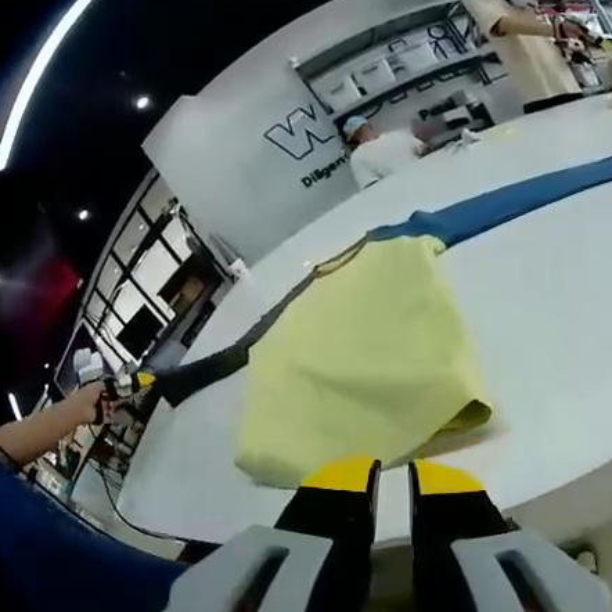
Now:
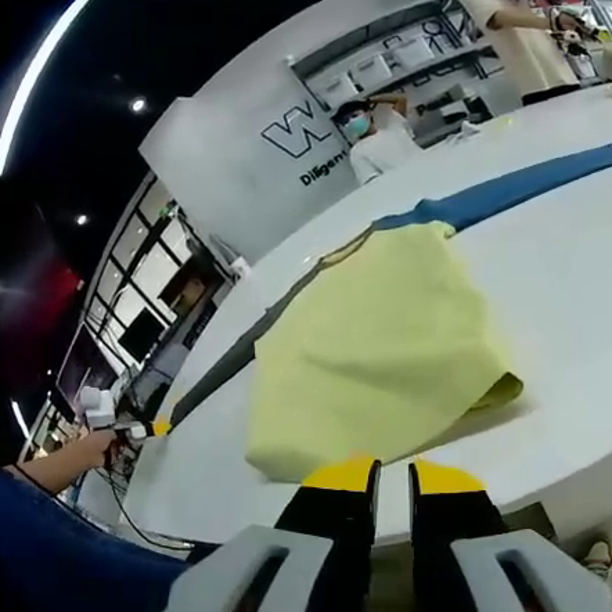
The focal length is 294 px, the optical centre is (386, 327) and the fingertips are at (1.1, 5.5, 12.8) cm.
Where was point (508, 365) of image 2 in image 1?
[478, 391]
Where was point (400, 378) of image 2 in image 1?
[381, 395]
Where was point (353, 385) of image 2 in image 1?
[337, 398]
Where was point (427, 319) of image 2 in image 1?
[409, 337]
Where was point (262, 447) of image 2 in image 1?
[251, 453]
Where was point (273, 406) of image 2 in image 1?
[262, 413]
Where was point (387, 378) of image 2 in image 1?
[368, 394]
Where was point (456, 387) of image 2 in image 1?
[429, 407]
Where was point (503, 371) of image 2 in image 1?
[471, 397]
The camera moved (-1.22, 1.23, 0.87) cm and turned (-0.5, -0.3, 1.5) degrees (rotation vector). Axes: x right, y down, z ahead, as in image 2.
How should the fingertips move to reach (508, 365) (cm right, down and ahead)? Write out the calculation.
Match in image 1: (478, 391)
Lens distortion: too large to triangulate
Estimated depth ≈ 14.0 cm
Right of the camera ≈ 6.2 cm
Down from the camera ≈ 1.9 cm
Offset = (right, down, depth) - fingertips = (6.2, 1.9, 14.0) - (1.1, 5.5, 12.8) = (5.1, -3.6, 1.2) cm
Would the fingertips close on that exact spot? no
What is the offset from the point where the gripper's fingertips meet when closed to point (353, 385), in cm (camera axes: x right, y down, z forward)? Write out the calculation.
Match in image 1: (337, 398)
Lens distortion: too large to triangulate
Estimated depth ≈ 23.4 cm
Right of the camera = (x - centre x) × depth / focal length = (353 - 386) × 23.4 / 294 = -2.6 cm
Down from the camera = (y - centre y) × depth / focal length = (385 - 327) × 23.4 / 294 = 4.6 cm
Offset = (right, down, depth) - fingertips = (-2.6, 4.6, 23.4) - (1.1, 5.5, 12.8) = (-3.7, -0.9, 10.6) cm
Would the fingertips close on that exact spot? no
